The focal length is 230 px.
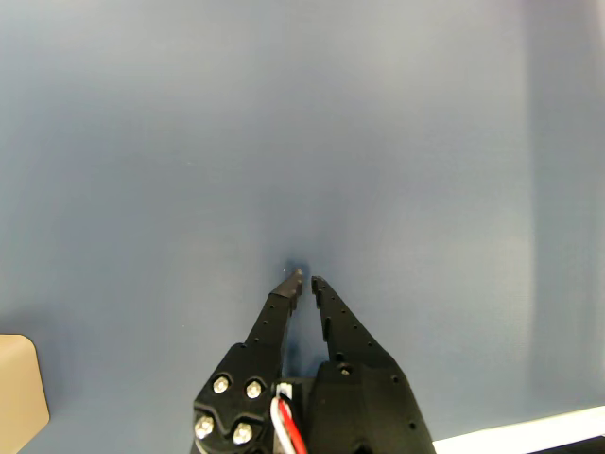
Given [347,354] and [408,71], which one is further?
[408,71]

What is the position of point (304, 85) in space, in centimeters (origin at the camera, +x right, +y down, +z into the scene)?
(0.6, -8.9, 14.7)

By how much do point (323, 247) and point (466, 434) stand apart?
0.554 ft

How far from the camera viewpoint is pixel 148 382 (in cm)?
15.9

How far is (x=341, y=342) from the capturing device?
0.09m

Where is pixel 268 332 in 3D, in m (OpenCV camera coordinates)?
(-0.011, 0.043, 0.095)

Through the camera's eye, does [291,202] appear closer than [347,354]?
No

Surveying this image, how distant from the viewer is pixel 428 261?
0.15 m

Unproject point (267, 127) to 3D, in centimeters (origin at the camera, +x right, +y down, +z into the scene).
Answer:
(-1.8, -6.4, 14.8)

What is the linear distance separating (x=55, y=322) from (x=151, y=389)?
8.0 centimetres

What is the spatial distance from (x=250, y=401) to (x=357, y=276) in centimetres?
10.2

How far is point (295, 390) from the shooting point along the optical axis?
80 millimetres

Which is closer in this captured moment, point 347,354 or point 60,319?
point 347,354

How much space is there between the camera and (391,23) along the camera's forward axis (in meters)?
0.15

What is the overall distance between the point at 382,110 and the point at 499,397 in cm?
21.3

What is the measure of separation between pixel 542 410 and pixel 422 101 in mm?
234

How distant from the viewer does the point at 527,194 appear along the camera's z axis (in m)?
0.15

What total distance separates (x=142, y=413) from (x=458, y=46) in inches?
12.77

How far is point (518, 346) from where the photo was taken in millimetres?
159

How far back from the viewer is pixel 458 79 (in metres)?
0.15

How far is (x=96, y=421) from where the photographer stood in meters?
0.16
